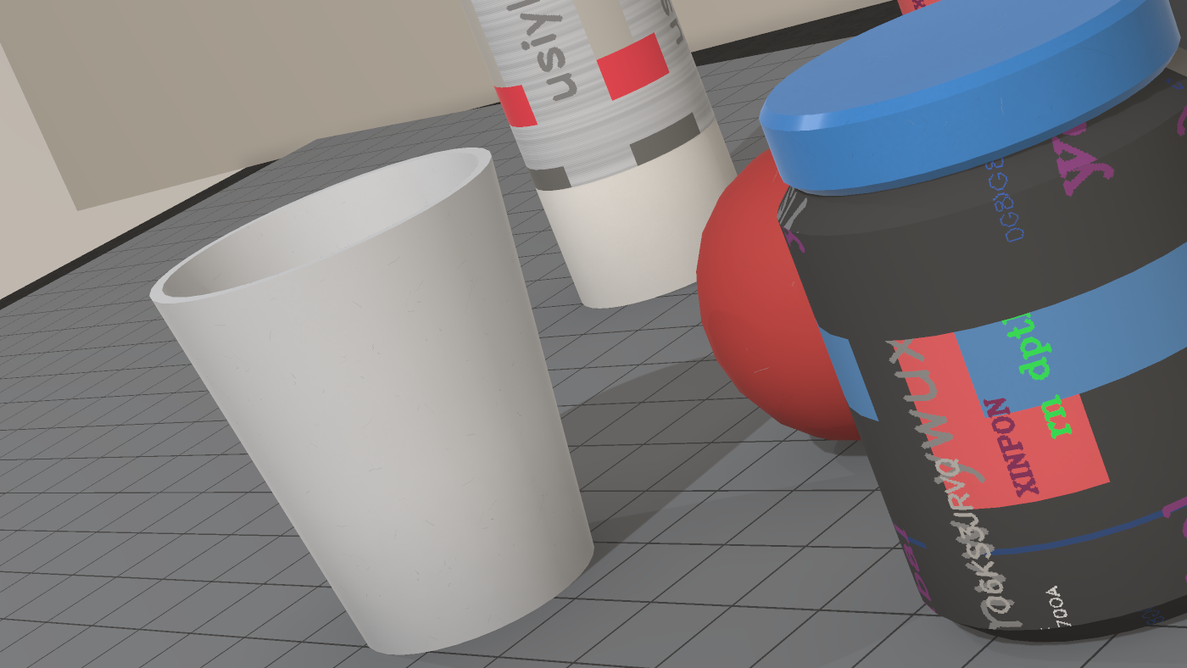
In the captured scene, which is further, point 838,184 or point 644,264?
point 644,264

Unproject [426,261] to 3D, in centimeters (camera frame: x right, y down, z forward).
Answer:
(-3.5, -1.5, 51.7)

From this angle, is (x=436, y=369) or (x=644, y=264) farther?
(x=644, y=264)

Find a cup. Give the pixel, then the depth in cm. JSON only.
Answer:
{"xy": [394, 396], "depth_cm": 52.1}

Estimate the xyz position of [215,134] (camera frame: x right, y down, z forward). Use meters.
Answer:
(-0.881, -0.466, 5.781)

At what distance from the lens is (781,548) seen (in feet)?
1.72

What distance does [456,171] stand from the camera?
567mm

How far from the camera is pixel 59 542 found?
0.75 metres

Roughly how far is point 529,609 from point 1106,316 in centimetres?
18.1

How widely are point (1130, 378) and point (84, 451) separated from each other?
0.51 metres

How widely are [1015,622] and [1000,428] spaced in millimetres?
38

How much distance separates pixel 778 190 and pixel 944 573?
0.405 ft

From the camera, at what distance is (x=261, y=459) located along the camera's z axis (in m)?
0.54

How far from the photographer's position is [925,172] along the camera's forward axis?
40.6 centimetres

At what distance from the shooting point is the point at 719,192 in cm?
75.4

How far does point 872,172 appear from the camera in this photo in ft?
1.35

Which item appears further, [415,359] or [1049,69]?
[415,359]

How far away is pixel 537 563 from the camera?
1.786ft
